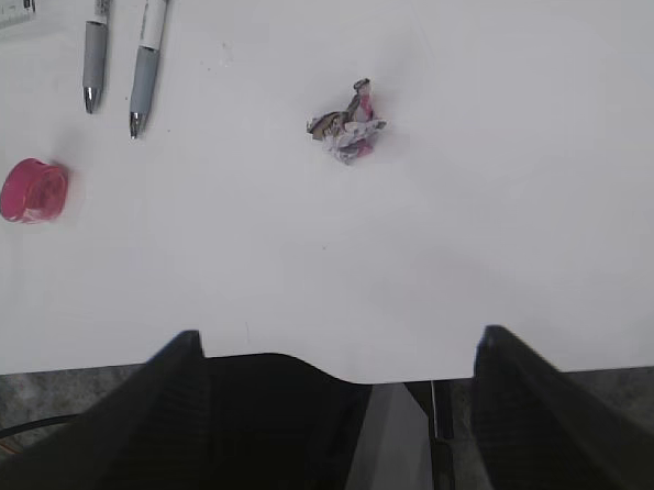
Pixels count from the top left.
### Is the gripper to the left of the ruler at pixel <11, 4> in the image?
No

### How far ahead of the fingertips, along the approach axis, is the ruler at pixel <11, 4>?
Roughly 10.9 in

